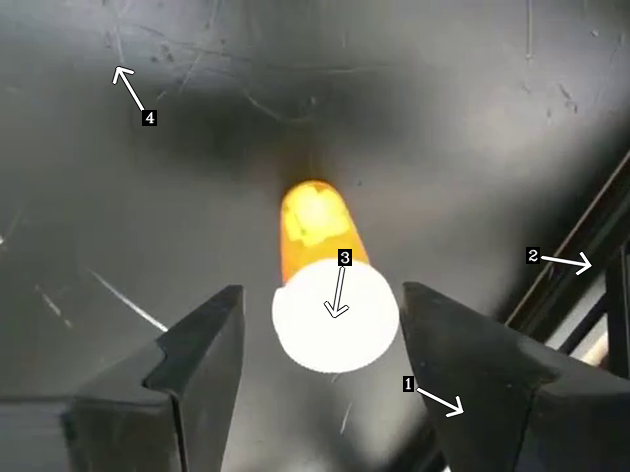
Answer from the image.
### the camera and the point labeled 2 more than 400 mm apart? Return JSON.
{"result": false}

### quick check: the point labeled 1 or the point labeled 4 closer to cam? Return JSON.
{"result": "point labeled 1"}

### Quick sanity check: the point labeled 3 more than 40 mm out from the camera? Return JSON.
{"result": true}

